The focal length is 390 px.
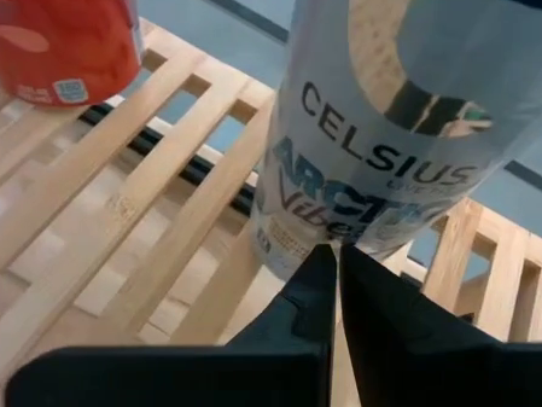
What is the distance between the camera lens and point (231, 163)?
0.607 feet

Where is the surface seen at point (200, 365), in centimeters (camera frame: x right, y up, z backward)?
(-0.6, -1.4, -3.4)

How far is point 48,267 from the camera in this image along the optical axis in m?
0.156

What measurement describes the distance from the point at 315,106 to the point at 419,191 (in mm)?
30

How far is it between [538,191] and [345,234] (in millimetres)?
1657

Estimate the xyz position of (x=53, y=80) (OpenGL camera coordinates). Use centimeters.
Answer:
(-8.5, 4.8, -16.1)

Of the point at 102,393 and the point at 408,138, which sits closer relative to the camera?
the point at 102,393

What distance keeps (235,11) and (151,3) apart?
340 millimetres

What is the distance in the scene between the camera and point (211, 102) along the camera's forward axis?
197mm

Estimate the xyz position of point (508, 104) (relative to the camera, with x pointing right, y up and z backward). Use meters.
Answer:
(0.039, 0.016, -0.059)

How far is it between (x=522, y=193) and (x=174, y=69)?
1565 mm

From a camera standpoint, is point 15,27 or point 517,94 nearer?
point 517,94

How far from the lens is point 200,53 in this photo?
21.0 centimetres

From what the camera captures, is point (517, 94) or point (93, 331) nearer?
point (517, 94)

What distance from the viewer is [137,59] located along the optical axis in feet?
0.601

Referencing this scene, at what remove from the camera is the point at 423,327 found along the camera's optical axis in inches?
2.38

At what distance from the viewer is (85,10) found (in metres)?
0.142

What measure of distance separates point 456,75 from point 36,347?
0.162m

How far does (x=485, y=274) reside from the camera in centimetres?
17.8

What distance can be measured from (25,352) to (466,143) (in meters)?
0.156

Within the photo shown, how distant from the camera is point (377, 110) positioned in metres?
0.069

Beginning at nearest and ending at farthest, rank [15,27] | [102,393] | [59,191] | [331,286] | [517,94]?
1. [102,393]
2. [517,94]
3. [331,286]
4. [15,27]
5. [59,191]

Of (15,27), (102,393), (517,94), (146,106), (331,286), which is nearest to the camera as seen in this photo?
(102,393)
